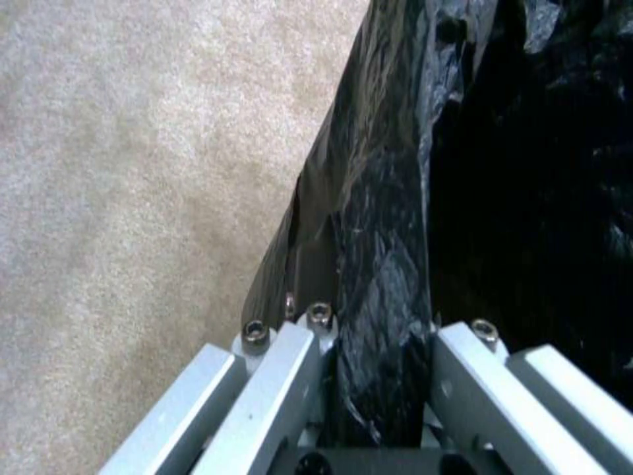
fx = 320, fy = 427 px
depth reading for the black liner at pixel (375, 278) ... 8.4 cm.
distance camera to pixel (558, 363) ... 7.2 cm.
line length the black liner at pixel (375, 278) to pixel (393, 415) ... 2.6 cm.
greater camera distance (pixel (46, 446), pixel (194, 37)) ... Pixel (194, 37).
camera depth of pixel (297, 107) ... 55.3 cm.
range to pixel (90, 145) ... 36.3 cm.
camera range to pixel (258, 32) ... 56.5 cm.
camera-to-pixel (393, 415) distance ... 8.1 cm.
